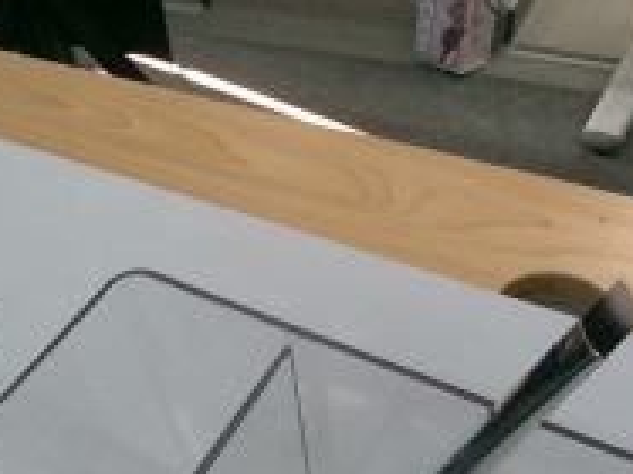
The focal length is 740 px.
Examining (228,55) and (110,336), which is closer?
(110,336)

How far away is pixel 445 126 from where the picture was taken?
5.026 feet

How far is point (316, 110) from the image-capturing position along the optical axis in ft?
5.276

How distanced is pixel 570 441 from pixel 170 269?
8.44 inches

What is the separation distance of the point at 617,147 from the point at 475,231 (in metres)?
1.186

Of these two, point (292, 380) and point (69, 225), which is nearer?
point (292, 380)

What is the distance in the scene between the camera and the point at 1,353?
284 millimetres

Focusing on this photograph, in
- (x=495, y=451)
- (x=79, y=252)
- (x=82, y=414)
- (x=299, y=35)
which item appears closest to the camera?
(x=495, y=451)

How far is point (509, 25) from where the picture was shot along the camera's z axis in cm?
167.2

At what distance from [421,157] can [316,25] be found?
5.054 ft

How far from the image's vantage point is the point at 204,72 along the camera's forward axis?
1737 mm

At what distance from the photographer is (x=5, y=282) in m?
0.314

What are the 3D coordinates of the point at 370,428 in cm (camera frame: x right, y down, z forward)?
(1.2, 4.2, 15.9)

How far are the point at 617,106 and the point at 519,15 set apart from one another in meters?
0.384

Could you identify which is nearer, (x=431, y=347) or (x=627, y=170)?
(x=431, y=347)

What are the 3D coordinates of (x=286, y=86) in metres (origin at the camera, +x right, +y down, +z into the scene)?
(-0.072, -0.335, 1.682)

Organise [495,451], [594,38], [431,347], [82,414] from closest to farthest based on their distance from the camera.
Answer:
[495,451], [82,414], [431,347], [594,38]

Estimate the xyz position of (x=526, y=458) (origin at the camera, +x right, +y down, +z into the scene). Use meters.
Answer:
(0.039, 0.042, 0.139)

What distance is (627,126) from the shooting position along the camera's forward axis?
1429mm

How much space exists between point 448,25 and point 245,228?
138.4cm

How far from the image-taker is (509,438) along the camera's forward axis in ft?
0.403

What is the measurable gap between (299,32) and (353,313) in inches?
64.55

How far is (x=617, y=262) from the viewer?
1.078ft
